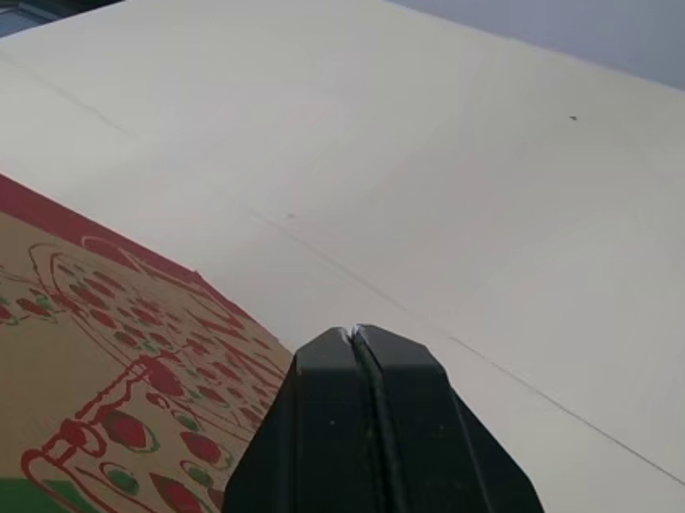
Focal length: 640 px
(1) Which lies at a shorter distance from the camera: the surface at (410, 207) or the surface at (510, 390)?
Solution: the surface at (510, 390)
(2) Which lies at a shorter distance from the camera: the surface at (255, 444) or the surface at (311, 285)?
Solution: the surface at (255, 444)
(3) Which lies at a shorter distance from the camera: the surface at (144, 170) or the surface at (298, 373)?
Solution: the surface at (298, 373)
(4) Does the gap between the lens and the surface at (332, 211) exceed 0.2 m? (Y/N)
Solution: Y
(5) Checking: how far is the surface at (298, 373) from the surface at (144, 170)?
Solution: 0.435 m
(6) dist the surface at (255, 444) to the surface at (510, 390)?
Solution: 0.276 m
